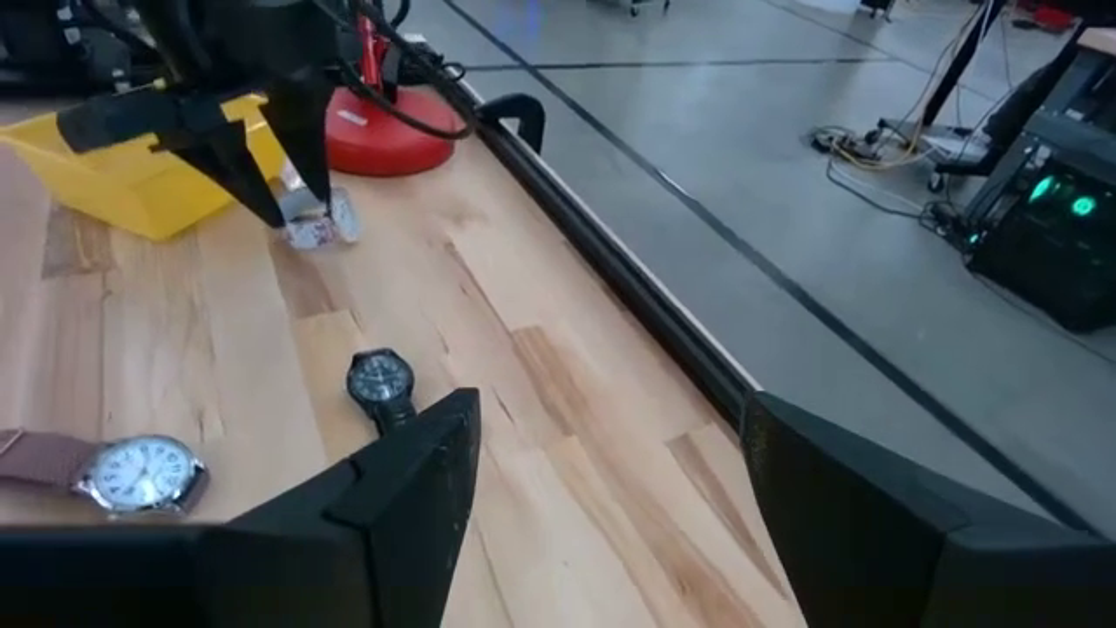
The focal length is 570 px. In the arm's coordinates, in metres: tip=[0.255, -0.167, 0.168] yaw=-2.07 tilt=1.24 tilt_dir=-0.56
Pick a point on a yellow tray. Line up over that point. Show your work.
Yellow tray: pixel (133, 185)
Where the gripper would land: below the picture
Gap right in the picture ≈ -0.269 m
Gap up in the picture ≈ 0.261 m
Picture right, in the arm's axes = (cos(yaw), sin(yaw)) = (cos(-2.07), sin(-2.07)) = (-0.479, -0.878)
Picture up, in the arm's axes = (-sin(yaw), cos(yaw)) = (0.878, -0.479)
Move = gap right * picture right + gap up * picture up = -0.269 * (-0.479, -0.878) + 0.261 * (0.878, -0.479) = (0.358, 0.111) m
New position = tip + move = (0.255, -0.167) + (0.358, 0.111) = (0.613, -0.056) m
Length of the move = sqrt(0.358^2 + 0.111^2) = 0.375 m
Lined up before the move (within 0.02 m)? 0.375 >= 0.02, so no
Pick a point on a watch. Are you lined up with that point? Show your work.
Watch: pixel (142, 473)
Where the gripper would land: below the picture
Gap right in the picture ≈ -0.177 m
Gap up in the picture ≈ 0.080 m
Picture right, in the arm's axes = (cos(yaw), sin(yaw)) = (cos(-2.07), sin(-2.07)) = (-0.479, -0.878)
Picture up, in the arm's axes = (-sin(yaw), cos(yaw)) = (0.878, -0.479)
Move = gap right * picture right + gap up * picture up = -0.177 * (-0.479, -0.878) + 0.080 * (0.878, -0.479) = (0.155, 0.117) m
New position = tip + move = (0.255, -0.167) + (0.155, 0.117) = (0.410, -0.050) m
Length of the move = sqrt(0.155^2 + 0.117^2) = 0.194 m
Lined up (within 0.02 m)? 0.194 >= 0.02, so no
